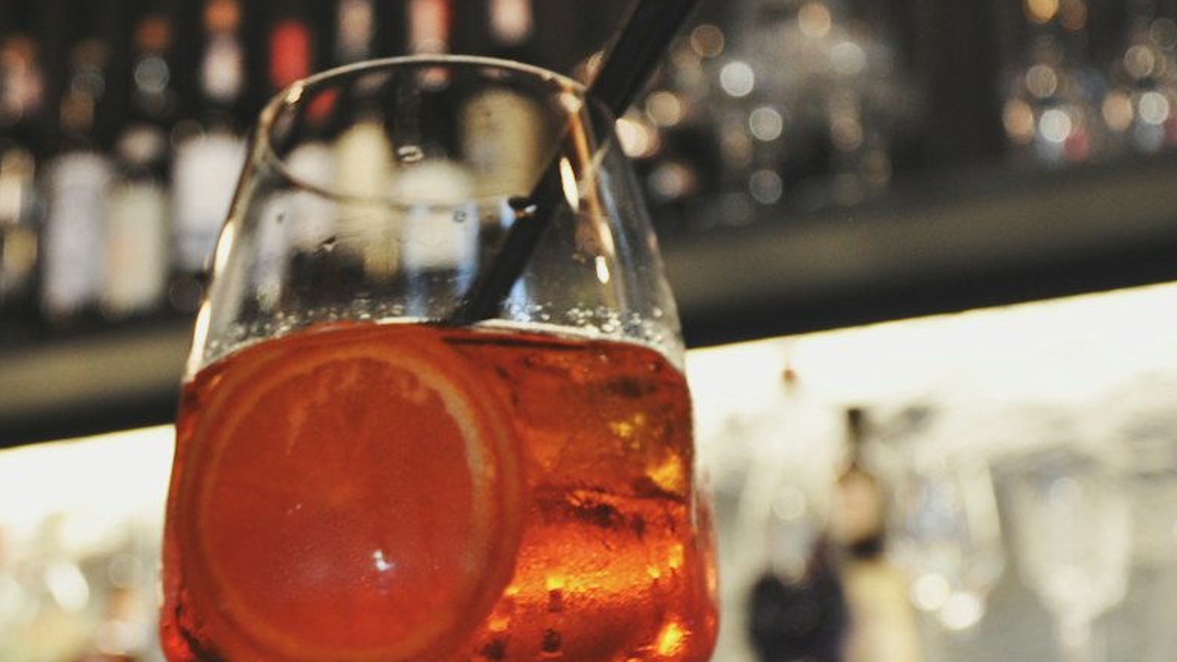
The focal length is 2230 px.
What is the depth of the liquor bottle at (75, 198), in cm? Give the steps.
Endpoints: (89, 40), (64, 322)
Actual size ≈ 32.6 cm
Size in pixels = √((89 - 64)² + (322 - 40)²) = 283 px
Distance = focal length · actual size / size in pixels = 2230 · 32.6 / 283 = 256.9 cm
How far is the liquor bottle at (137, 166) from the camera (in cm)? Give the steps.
Endpoints: (144, 16), (135, 316)
Actual size ≈ 35.3 cm
Size in pixels = √((144 - 135)² + (316 - 16)²) = 300 px
Distance = focal length · actual size / size in pixels = 2230 · 35.3 / 300 = 262.4 cm
